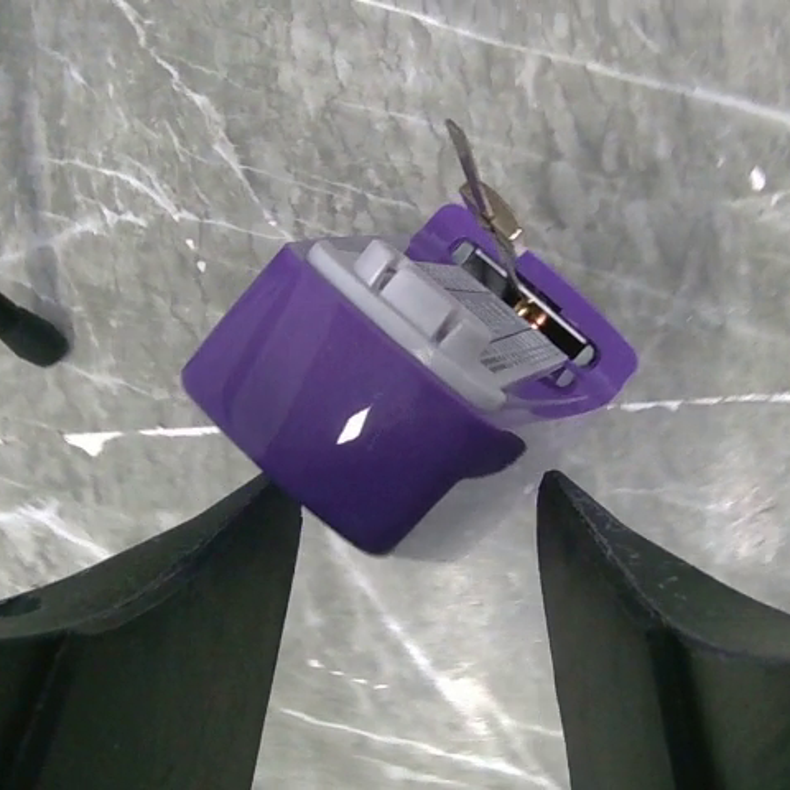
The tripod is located 219 mm from the end effector's fingertips.
